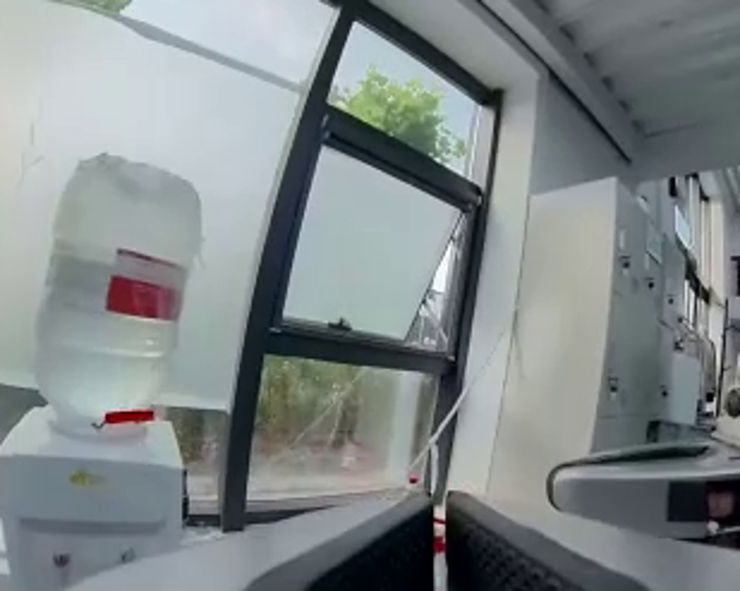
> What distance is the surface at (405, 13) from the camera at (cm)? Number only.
152.5
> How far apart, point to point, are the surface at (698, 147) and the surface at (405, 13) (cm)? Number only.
213.4
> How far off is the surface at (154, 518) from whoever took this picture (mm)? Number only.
528
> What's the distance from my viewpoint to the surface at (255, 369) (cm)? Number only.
120.9
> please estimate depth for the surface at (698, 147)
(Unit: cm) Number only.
181.8
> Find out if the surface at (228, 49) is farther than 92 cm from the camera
yes
